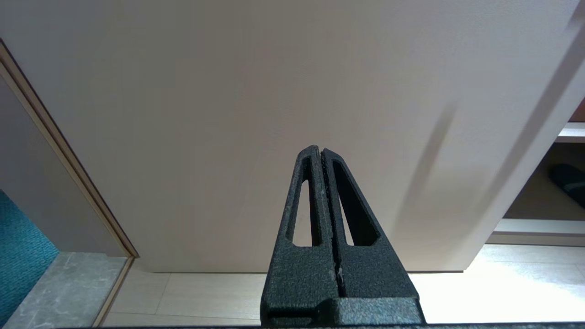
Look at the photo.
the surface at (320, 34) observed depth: 44.7 centimetres
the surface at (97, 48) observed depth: 46.3 centimetres
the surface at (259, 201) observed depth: 68.3 centimetres
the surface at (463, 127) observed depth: 55.0 centimetres
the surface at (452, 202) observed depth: 68.1 centimetres
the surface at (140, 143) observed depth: 58.1 centimetres
